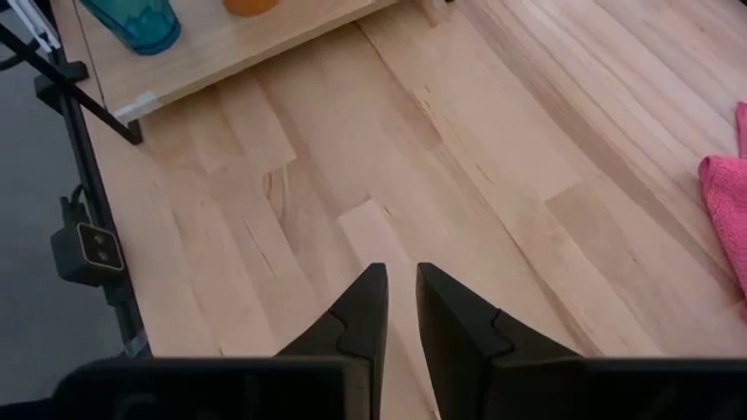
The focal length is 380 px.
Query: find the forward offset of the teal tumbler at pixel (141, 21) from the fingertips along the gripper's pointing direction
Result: About 0.311m, forward only.
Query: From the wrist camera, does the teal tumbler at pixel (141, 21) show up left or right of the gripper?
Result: Left, I think.
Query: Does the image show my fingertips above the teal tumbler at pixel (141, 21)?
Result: No.
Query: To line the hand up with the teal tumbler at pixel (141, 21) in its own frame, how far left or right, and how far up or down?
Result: Move 0.234m to the left and 0.102m up.
